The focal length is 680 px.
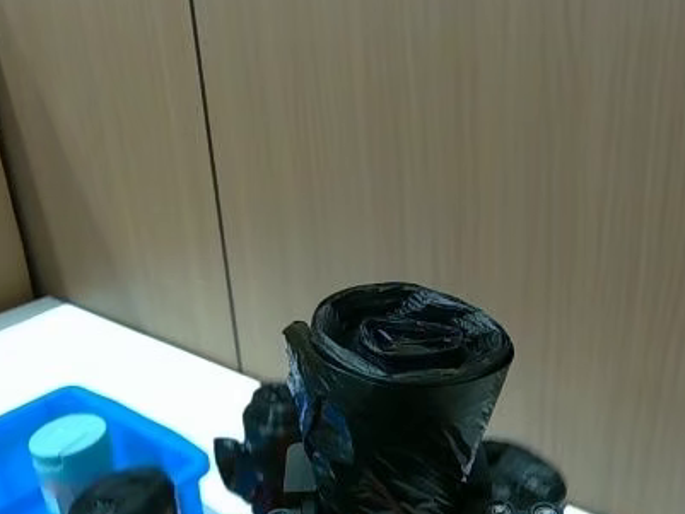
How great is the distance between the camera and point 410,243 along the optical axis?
0.503m

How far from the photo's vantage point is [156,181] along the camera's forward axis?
68.8cm

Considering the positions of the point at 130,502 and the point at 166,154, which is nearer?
the point at 130,502

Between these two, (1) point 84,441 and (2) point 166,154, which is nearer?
(1) point 84,441

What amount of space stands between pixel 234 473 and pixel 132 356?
44.8 cm

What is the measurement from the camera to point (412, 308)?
147mm

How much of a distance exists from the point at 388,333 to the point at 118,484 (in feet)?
0.596

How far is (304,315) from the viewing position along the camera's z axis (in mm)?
605

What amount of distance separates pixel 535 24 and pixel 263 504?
0.307 meters

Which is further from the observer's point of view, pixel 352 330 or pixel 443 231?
pixel 443 231

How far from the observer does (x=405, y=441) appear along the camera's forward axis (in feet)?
0.423

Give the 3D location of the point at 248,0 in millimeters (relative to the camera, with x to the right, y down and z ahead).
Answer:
(-74, -203, 535)

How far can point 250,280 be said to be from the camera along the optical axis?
0.641m

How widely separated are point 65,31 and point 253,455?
0.560m

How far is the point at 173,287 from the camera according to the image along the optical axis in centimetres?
73.0

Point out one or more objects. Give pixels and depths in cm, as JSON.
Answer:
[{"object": "tub", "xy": [70, 453], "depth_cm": 43.9}]

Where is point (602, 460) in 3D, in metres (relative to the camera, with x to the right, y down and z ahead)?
(0.178, 0.140, 0.454)

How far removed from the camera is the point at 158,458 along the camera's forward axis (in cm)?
47.7
